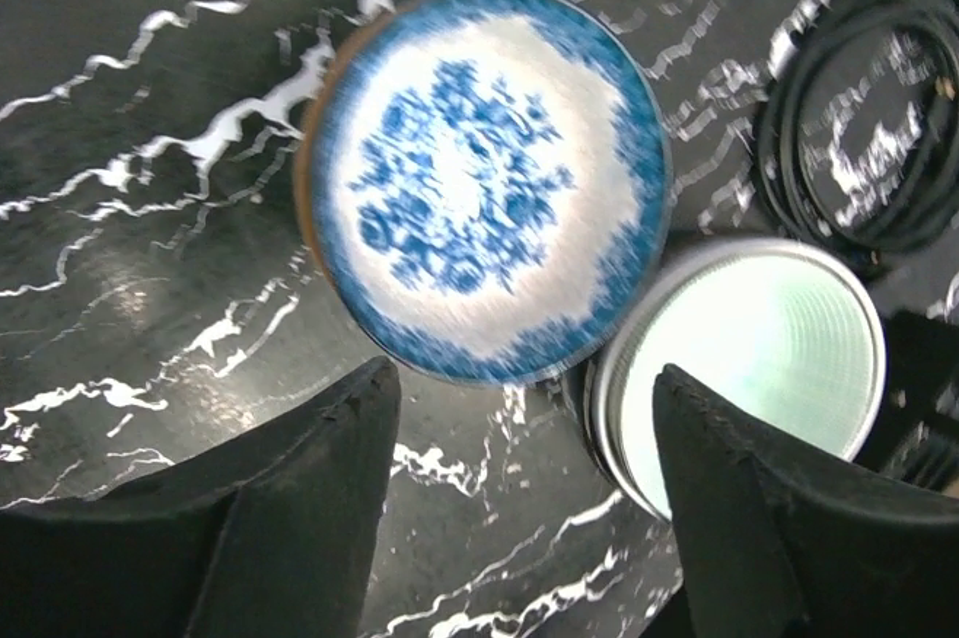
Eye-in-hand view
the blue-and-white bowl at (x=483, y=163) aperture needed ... 116 millimetres
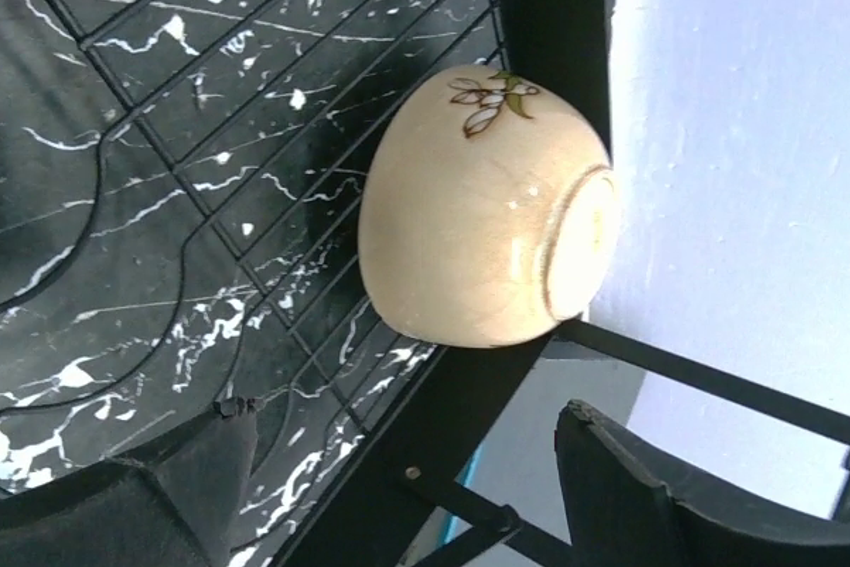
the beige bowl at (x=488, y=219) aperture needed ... 101 millimetres
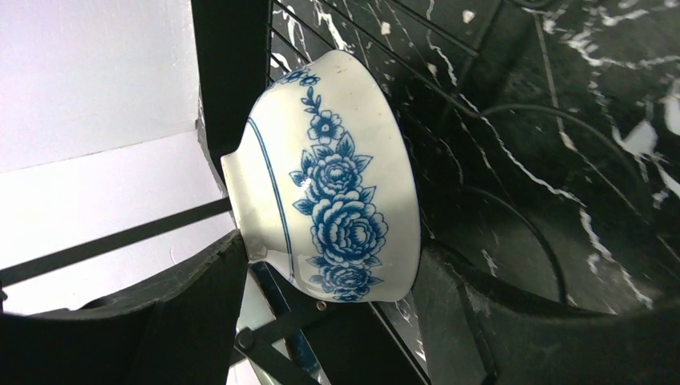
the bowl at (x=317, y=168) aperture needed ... 65 millimetres
